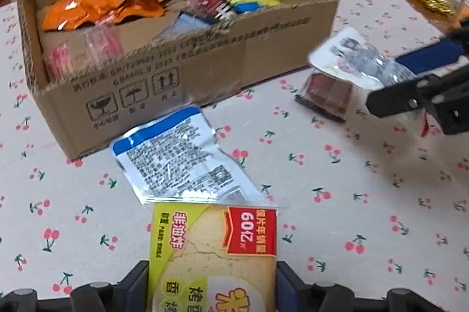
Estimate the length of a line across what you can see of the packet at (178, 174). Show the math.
True size ≈ 7.0 cm
Opposite edges: (140, 200), (219, 148)
Apparent size = √((219 - 140)² + (200 - 148)²) = 95 px
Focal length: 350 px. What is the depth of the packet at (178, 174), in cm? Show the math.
Distance = focal length × true size / apparent size = 350 × 7.0 / 95 = 25.8 cm
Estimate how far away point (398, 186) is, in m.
0.249
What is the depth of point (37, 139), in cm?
26.3
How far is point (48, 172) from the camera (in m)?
0.247
